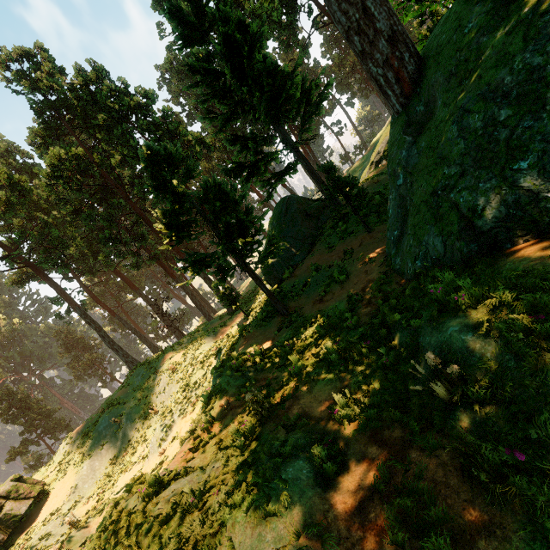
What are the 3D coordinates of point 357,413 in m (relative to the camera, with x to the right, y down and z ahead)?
(1.56, 2.61, 5.17)

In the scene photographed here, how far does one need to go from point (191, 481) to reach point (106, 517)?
2282 millimetres

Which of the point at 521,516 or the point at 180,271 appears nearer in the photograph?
the point at 521,516

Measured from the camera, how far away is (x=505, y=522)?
8.64 feet

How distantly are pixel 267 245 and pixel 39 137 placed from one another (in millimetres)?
25965

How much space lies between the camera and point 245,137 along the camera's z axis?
16.5 meters

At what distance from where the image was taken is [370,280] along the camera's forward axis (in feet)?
30.7

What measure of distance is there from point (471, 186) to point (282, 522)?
6.67 metres

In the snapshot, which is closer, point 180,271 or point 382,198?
point 180,271

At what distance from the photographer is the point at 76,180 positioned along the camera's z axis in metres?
23.6

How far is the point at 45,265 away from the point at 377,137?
46350 millimetres

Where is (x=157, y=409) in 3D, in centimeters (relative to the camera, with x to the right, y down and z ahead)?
(-857, 983, 2009)

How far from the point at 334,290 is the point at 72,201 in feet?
114

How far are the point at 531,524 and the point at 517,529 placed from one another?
18cm

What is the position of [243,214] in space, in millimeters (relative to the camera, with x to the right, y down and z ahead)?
(-1180, -2279, 10344)

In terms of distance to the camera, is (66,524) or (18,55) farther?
(18,55)

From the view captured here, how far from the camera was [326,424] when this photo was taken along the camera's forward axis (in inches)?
218

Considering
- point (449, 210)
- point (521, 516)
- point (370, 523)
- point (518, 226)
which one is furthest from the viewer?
point (449, 210)

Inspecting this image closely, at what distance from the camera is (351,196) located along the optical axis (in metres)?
12.2

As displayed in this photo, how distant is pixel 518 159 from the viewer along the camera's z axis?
4.66 metres

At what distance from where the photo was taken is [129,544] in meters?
5.22

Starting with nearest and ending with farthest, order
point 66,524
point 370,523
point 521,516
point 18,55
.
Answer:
point 521,516, point 370,523, point 66,524, point 18,55

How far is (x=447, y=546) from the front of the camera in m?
2.81
